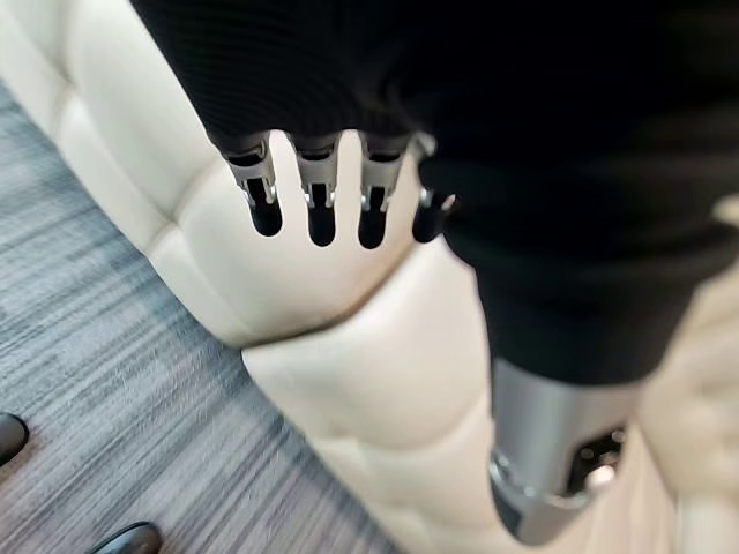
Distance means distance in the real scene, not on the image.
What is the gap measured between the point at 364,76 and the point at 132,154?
484 millimetres

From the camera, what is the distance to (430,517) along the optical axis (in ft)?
1.829

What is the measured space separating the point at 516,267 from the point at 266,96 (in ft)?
0.199

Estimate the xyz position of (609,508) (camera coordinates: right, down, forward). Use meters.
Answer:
(0.378, 0.345, 0.592)

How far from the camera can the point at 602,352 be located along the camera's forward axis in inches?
2.38

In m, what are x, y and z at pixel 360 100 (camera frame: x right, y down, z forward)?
(-0.003, -0.040, 0.073)

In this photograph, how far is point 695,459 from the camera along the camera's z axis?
88.6cm

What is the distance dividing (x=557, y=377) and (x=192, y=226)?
0.477 metres

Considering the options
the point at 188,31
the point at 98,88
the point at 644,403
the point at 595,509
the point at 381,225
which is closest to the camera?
the point at 188,31

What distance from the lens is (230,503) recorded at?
25.16 inches

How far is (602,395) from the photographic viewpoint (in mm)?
64

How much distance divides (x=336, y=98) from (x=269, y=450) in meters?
0.735

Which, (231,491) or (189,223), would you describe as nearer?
(189,223)

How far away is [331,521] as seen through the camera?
740mm

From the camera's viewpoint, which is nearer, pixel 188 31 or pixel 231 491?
pixel 188 31

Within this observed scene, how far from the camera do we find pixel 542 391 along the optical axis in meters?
0.067

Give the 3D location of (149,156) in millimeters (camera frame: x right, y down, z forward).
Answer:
(-255, -158, 406)

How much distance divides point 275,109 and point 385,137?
2.8 cm

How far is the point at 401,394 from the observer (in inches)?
16.58

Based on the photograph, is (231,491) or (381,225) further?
(231,491)

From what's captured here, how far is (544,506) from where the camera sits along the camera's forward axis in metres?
0.080

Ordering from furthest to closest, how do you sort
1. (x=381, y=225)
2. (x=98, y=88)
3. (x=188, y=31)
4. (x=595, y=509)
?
(x=595, y=509) → (x=98, y=88) → (x=381, y=225) → (x=188, y=31)

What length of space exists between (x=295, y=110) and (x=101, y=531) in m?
0.703
